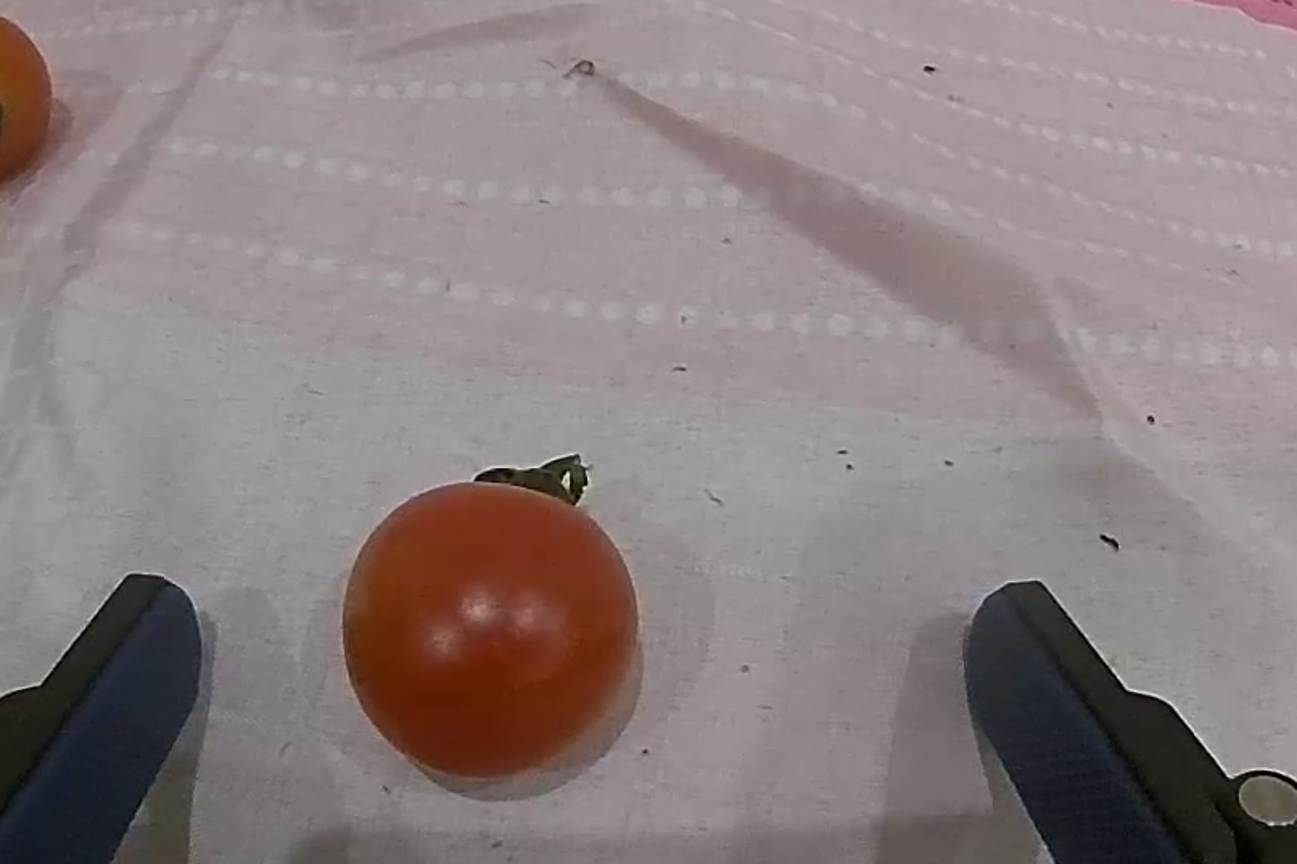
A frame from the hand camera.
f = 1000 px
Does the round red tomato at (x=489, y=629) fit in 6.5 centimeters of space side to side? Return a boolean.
true

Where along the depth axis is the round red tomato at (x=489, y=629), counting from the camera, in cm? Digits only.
8.8

